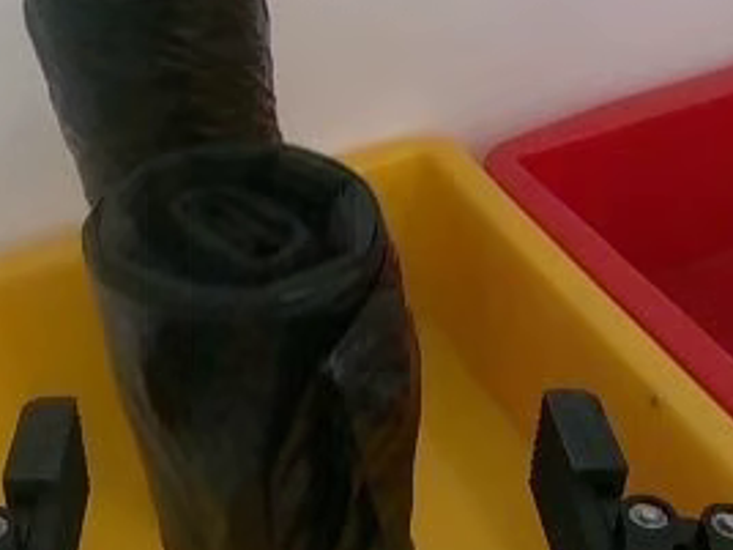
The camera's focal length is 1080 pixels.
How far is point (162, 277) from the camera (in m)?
0.146
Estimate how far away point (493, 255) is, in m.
0.321
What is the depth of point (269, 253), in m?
0.148
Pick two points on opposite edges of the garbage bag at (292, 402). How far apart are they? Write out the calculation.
Actual size ≈ 4.5 cm
Endpoints: (134, 437), (418, 376)
Apparent size = √((418 − 134)² + (437 − 376)²) = 290 px
